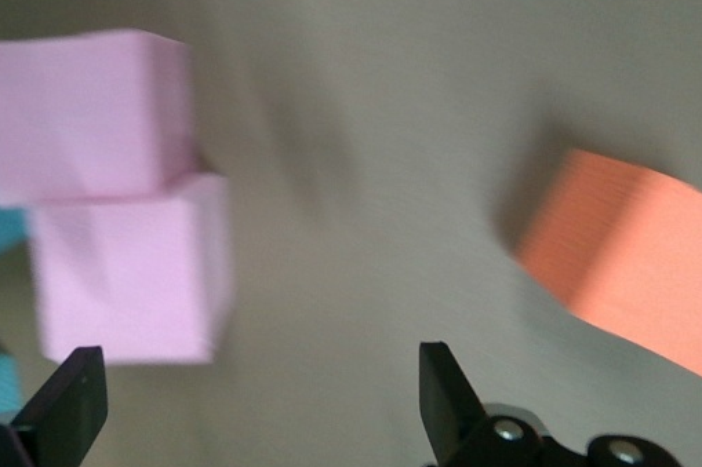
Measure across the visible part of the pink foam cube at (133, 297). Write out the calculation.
Actual size: about 6.0 cm
Opposite edges: (127, 200), (137, 362)
Size in the image = sqrt((137 - 127)^2 + (362 - 200)^2) = 162 px
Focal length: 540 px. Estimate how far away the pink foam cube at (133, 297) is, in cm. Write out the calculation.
Depth = focal length * actual size / size in the image = 540 * 6.0 / 162 = 20.0 cm
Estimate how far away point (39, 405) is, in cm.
11.6
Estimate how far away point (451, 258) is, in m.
0.248
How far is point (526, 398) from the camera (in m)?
0.256
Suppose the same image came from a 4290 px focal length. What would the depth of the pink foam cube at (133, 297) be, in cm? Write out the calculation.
Depth = focal length * actual size / size in the image = 4290 * 6.0 / 162 = 158.9 cm
